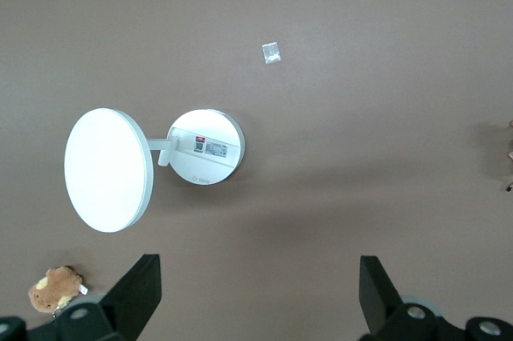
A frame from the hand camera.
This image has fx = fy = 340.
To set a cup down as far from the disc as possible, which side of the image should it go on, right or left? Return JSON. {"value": "right"}
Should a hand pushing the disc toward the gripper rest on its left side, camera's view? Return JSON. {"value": "yes"}
